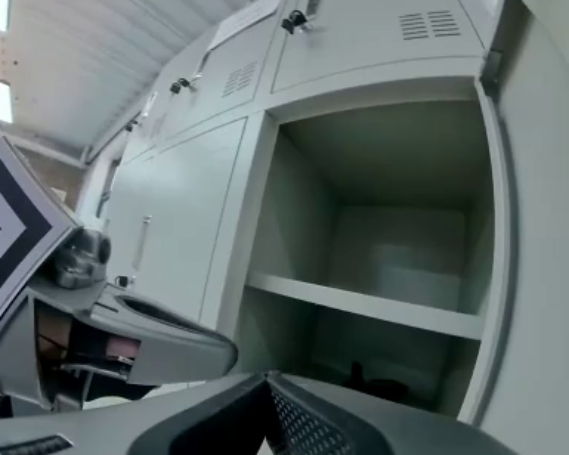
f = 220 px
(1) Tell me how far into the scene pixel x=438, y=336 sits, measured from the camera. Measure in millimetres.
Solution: 410
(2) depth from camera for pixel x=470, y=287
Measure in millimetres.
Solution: 333
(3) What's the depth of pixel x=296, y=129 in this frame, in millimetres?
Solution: 331
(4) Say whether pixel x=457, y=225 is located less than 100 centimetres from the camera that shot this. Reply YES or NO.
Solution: YES
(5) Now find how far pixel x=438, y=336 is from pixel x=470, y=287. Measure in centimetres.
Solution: 15.4
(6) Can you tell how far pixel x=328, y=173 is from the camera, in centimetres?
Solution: 45.8
